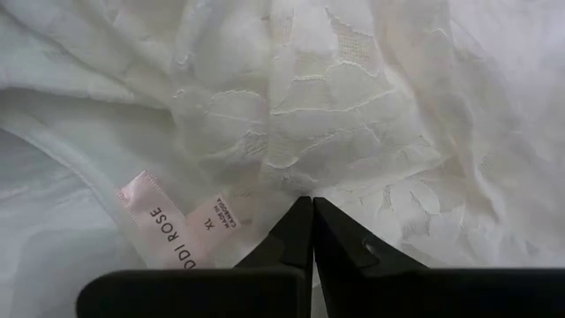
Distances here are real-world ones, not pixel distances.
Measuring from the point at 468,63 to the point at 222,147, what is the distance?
0.127 metres

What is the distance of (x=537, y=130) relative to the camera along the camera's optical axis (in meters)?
0.156

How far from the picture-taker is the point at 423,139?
0.416 feet

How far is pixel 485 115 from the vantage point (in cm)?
14.4

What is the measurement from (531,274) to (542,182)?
0.549ft

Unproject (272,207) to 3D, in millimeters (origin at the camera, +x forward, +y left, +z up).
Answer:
(104, 5, -16)

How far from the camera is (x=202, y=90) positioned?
0.097m

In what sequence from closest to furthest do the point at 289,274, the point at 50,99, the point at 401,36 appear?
the point at 289,274, the point at 50,99, the point at 401,36

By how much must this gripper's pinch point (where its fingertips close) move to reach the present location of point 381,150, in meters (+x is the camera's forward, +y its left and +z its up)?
(0.008, -0.030, 0.024)

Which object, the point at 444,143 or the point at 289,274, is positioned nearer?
the point at 289,274

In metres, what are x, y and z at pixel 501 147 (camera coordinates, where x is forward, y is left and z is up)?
(0.148, -0.114, 0.007)

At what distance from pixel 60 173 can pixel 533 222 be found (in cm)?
21.8

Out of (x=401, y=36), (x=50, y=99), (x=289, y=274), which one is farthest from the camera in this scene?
(x=401, y=36)

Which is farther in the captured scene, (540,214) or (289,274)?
(540,214)

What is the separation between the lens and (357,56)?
0.371 feet

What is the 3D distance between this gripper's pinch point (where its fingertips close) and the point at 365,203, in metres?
0.025

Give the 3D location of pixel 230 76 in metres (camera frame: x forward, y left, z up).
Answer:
(0.099, 0.019, 0.030)

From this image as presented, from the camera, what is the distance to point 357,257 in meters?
0.062

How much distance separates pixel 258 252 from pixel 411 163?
89 millimetres

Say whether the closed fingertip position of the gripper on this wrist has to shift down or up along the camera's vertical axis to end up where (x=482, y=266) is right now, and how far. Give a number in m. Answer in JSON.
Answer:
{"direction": "down", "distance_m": 0.031}

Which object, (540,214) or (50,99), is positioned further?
(540,214)

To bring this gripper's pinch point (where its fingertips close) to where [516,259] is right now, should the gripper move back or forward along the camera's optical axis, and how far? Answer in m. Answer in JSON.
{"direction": "forward", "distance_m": 0.036}

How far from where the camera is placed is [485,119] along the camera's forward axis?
144mm

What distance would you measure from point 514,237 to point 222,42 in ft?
0.565

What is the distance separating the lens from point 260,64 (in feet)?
0.331

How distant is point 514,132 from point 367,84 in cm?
9.9

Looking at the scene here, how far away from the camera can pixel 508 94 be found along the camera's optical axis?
0.147m
